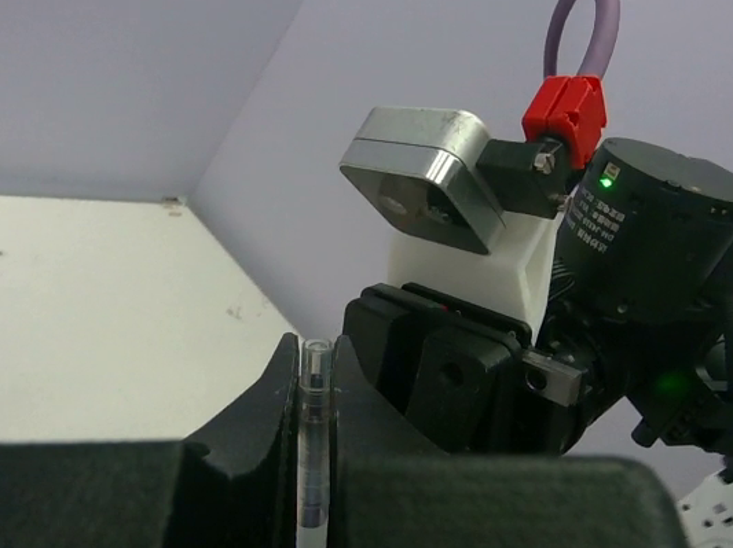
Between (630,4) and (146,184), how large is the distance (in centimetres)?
75.0

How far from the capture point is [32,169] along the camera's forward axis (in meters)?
0.717

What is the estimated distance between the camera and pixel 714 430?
0.765ft

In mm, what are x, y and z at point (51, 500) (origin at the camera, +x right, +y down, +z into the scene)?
(-19, 13, 31)

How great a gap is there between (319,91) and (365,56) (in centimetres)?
9.1

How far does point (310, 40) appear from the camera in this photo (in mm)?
870

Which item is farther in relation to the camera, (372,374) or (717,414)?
(717,414)

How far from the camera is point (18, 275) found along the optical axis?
1.907ft

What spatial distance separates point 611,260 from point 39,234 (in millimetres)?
676

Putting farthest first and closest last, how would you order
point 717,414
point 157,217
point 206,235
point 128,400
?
point 206,235 → point 157,217 → point 128,400 → point 717,414

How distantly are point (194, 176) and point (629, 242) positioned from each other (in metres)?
0.892

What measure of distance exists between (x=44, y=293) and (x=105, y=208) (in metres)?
0.234

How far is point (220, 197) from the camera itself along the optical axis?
0.967m

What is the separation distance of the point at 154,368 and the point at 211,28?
19.25 inches

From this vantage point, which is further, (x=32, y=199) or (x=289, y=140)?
(x=289, y=140)

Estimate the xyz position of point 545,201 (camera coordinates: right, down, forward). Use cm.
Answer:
(4.7, -1.9, 14.2)

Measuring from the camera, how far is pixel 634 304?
0.650 ft

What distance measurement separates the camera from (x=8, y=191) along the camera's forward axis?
2.326 ft

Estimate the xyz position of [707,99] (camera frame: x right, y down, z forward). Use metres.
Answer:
(0.393, -0.201, 0.631)

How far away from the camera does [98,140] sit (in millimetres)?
763

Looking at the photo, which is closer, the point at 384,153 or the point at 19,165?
the point at 384,153

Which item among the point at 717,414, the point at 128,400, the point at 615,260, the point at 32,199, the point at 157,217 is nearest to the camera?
the point at 615,260

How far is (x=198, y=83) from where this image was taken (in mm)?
822
